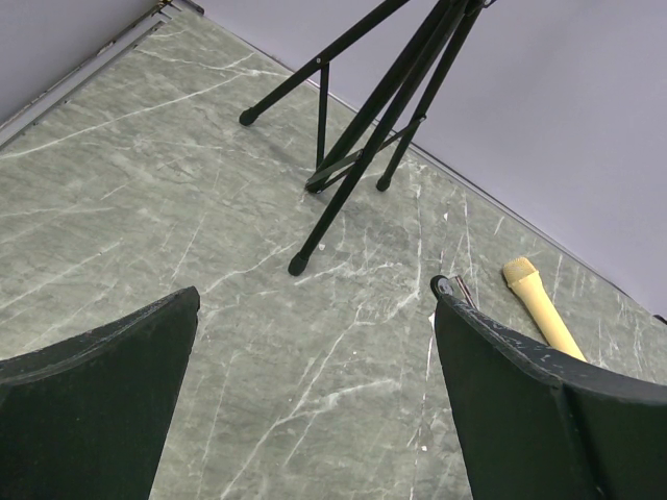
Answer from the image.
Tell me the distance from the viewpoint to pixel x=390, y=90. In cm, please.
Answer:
38.2 cm.
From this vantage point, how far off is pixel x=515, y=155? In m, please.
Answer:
0.692 m.
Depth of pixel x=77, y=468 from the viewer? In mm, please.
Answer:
80 mm.
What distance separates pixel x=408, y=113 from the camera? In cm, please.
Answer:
67.8 cm.
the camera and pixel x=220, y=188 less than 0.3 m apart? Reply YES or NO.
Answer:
NO.
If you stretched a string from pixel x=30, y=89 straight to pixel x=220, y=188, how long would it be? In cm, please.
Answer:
21.5 cm.
